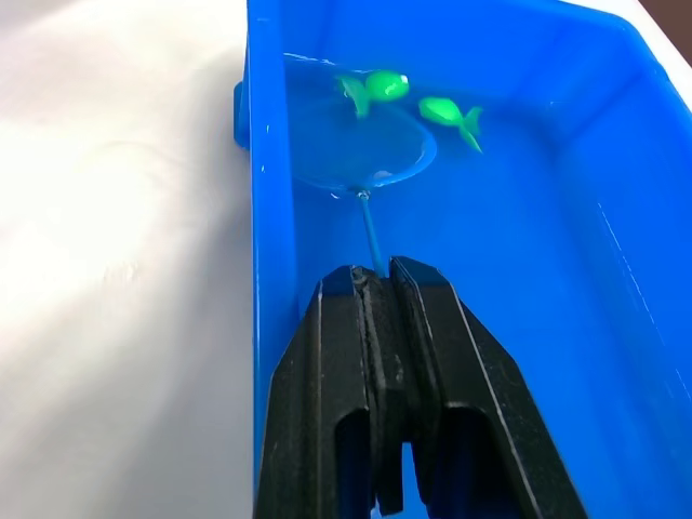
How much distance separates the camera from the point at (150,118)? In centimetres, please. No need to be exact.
20 cm.
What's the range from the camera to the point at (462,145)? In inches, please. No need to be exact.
9 in or so.
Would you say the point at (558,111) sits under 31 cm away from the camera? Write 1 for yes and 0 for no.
1
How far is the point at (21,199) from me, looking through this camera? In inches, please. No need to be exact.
About 6 in from the camera.
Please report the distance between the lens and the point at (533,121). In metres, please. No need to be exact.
0.25 m, roughly.
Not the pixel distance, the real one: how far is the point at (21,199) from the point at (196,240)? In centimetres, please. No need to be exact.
About 7 cm apart.
